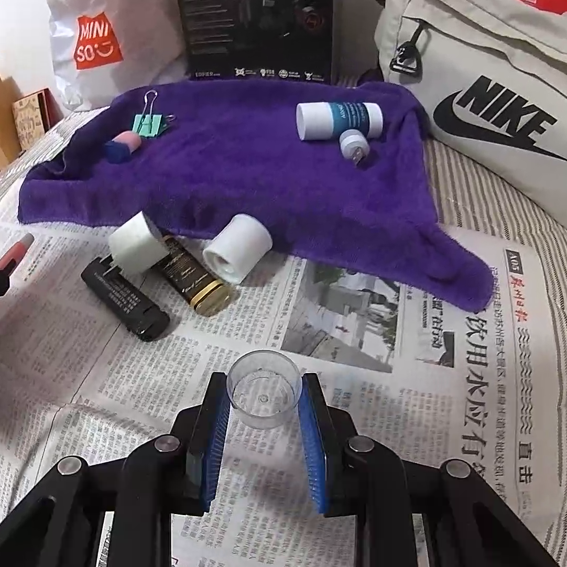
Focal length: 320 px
- the smooth white tube near (244, 240) width estimate: 28 millimetres
- the newspaper z distance from camera: 150 millimetres
- the smooth white tube near (244, 240) length estimate: 41 millimetres
